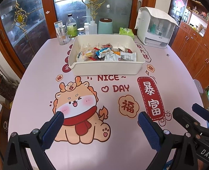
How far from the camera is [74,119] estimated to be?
282 millimetres

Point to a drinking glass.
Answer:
(63, 37)

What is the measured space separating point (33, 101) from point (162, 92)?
0.589m

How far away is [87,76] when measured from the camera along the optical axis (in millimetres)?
390

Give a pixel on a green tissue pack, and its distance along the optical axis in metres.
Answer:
(126, 31), 0.548 metres

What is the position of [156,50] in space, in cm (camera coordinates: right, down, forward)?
(39.5, -25.9, 56.7)

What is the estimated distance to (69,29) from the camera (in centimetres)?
51.9

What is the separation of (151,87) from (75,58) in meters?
0.384

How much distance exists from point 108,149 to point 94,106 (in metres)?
0.155

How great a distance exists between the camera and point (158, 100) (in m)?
0.338

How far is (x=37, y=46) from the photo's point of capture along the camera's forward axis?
1.341 metres

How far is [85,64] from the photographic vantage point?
32.5 cm

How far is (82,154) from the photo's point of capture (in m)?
0.216

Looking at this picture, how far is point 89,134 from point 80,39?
0.479 meters

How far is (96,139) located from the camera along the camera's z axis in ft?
0.822

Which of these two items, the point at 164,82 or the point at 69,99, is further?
the point at 164,82

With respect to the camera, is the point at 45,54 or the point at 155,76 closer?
the point at 155,76

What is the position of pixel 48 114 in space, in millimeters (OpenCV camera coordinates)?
(-212, 109, 282)

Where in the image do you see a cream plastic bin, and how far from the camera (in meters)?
[106, 69], 0.360 meters

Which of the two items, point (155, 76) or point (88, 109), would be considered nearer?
point (88, 109)

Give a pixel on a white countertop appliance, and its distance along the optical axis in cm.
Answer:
(155,28), 47.0 cm

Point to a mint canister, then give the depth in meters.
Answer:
(105,25), 0.531 meters
